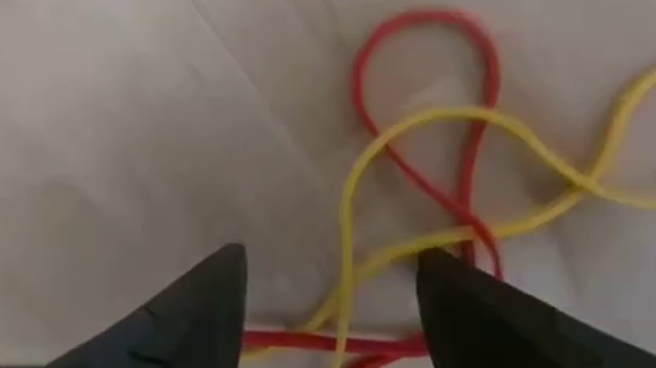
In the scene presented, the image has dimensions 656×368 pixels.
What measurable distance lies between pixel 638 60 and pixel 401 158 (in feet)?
0.166

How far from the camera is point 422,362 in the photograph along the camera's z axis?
0.125m

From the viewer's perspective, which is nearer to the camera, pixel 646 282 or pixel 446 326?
pixel 446 326

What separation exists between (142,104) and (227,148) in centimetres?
2.1

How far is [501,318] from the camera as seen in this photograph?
0.075 meters

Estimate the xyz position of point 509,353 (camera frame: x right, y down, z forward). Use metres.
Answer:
(0.026, 0.025, 0.073)

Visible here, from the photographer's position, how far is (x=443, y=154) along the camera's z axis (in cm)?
10.8

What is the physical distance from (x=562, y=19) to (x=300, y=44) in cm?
5.2

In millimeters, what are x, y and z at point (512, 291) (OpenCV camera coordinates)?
(31, 18, 86)

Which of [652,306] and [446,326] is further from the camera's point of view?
[652,306]

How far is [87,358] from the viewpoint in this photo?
0.057 m

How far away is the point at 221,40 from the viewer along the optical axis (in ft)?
0.328

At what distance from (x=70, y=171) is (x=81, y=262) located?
23 millimetres

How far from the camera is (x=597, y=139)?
0.354 feet

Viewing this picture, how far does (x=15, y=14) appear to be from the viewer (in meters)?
0.097

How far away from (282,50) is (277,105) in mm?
11

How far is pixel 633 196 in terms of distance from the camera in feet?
0.365

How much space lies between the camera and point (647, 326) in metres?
0.122

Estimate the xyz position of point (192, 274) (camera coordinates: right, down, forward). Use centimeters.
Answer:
(-2.4, 1.6, 8.6)

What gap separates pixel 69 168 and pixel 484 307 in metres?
0.091
